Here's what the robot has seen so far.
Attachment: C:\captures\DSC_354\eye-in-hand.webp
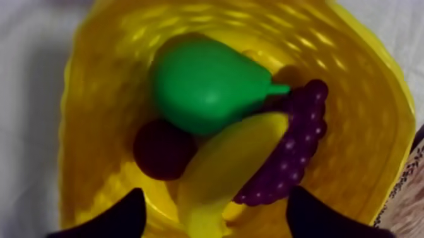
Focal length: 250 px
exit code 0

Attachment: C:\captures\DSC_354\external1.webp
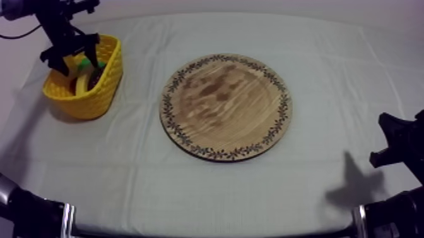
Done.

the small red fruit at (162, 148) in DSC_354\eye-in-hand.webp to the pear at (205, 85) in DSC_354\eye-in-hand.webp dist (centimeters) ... 6.3
